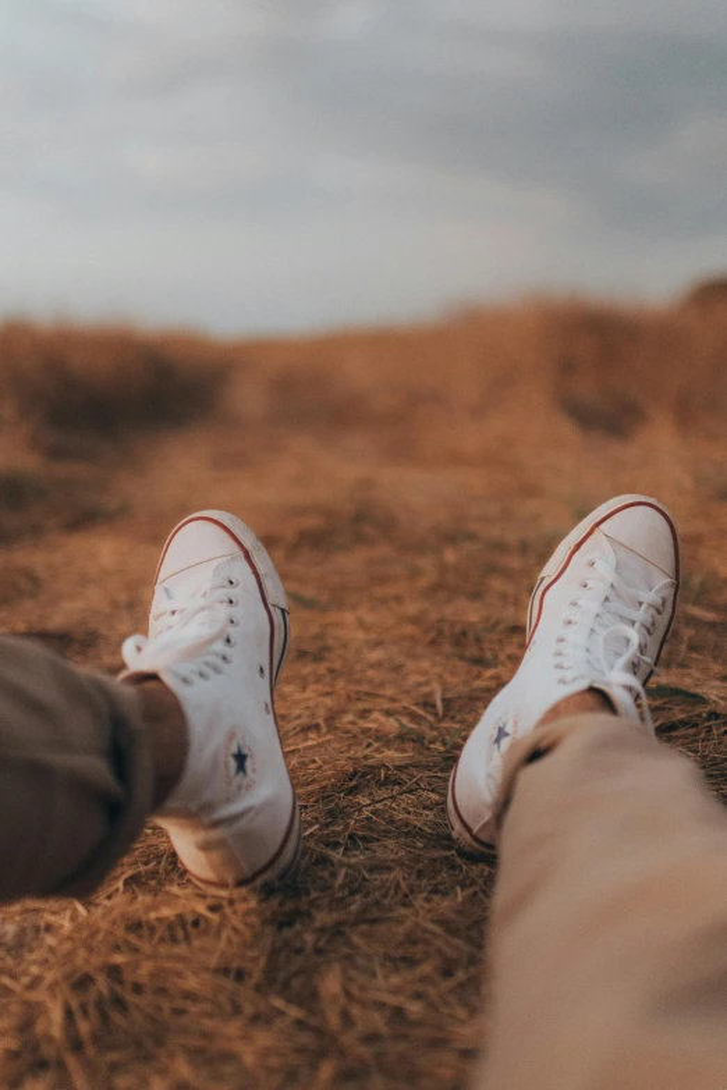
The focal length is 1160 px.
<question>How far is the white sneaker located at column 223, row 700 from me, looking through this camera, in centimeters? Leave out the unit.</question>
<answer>73.9</answer>
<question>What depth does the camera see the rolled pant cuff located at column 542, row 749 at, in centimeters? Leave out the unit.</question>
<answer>69.5</answer>
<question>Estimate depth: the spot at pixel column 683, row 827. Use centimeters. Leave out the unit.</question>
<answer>60.8</answer>
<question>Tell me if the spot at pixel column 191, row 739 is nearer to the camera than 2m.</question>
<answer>yep</answer>
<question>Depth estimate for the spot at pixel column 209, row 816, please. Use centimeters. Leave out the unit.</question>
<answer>70.1</answer>
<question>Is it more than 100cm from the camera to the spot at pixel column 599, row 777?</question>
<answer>nope</answer>
